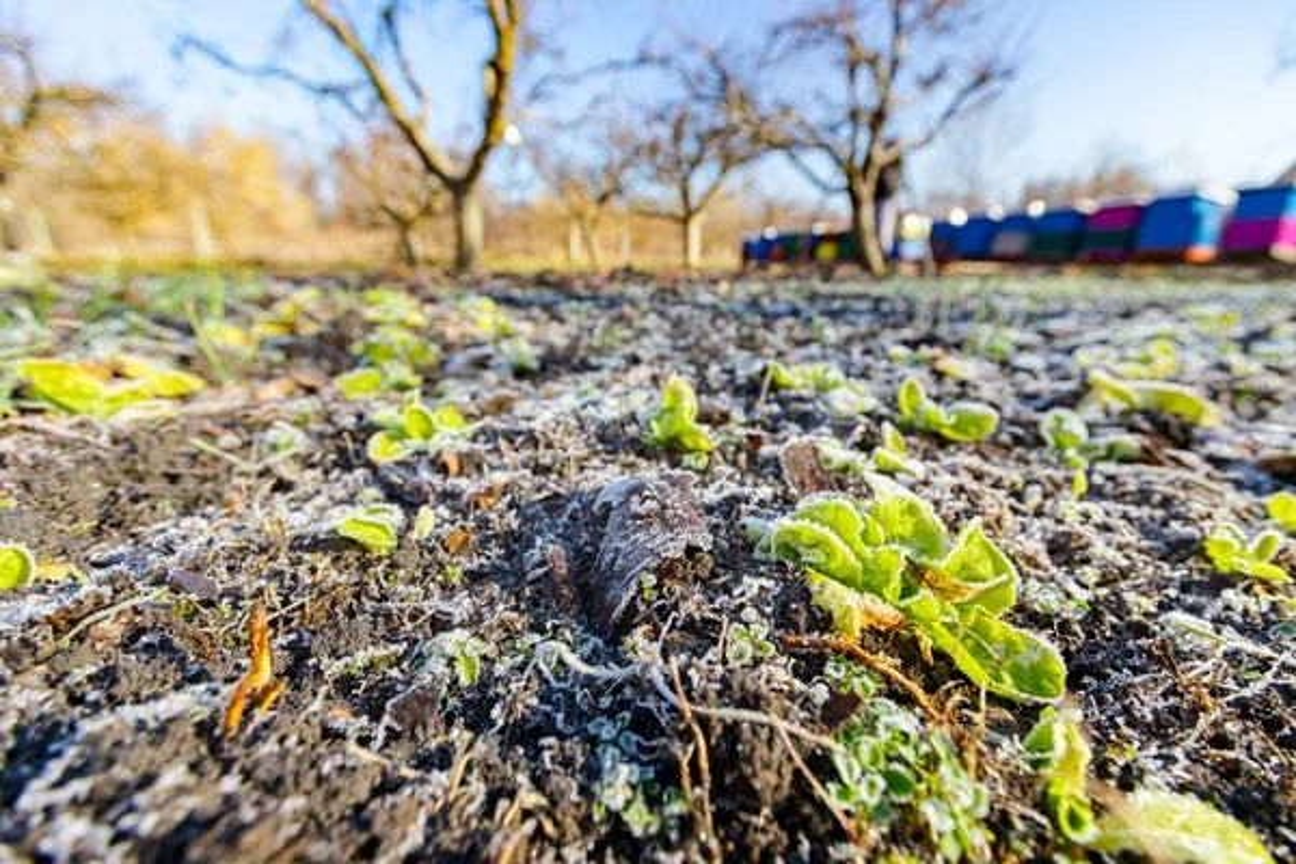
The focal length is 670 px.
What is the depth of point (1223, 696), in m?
0.329
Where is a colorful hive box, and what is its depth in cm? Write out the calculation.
Position in the image: (1180, 230)
Opposite edges: (1135, 245), (1225, 208)
Size in the image = sqrt((1225 - 1135)^2 + (245 - 208)^2) = 97 px
True size: about 58.0 cm
Distance = focal length * true size / size in the image = 670 * 58.0 / 97 = 400.6 cm
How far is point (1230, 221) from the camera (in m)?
3.991
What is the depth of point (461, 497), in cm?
46.4
